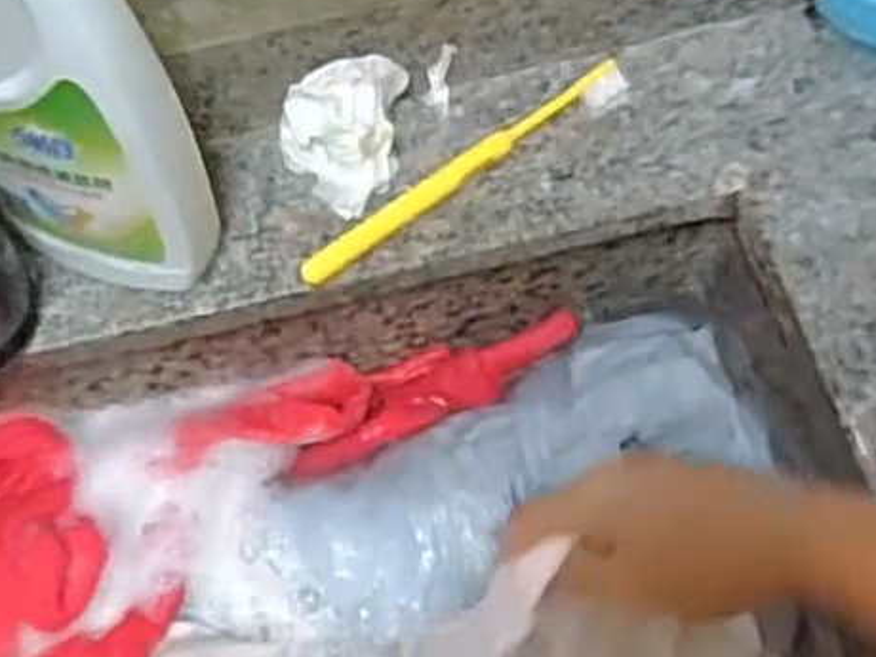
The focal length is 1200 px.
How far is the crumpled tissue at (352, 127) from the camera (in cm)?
53.6
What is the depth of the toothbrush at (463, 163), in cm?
54.4
